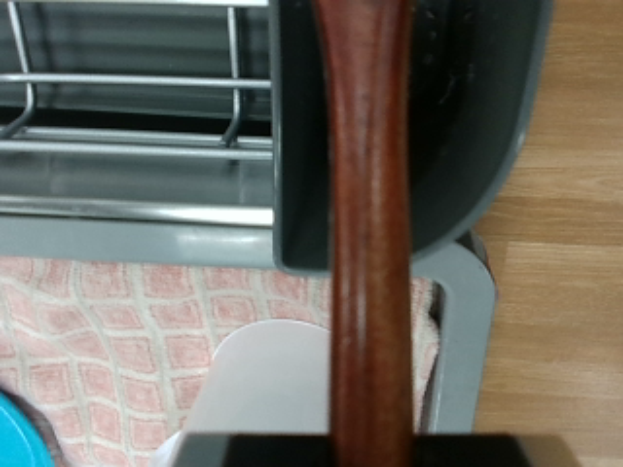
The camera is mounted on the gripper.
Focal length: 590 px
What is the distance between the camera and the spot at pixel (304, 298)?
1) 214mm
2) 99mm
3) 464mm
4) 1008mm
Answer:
1)
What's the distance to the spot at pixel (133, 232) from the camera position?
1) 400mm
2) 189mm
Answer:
2)
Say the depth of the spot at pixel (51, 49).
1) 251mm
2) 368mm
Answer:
1)
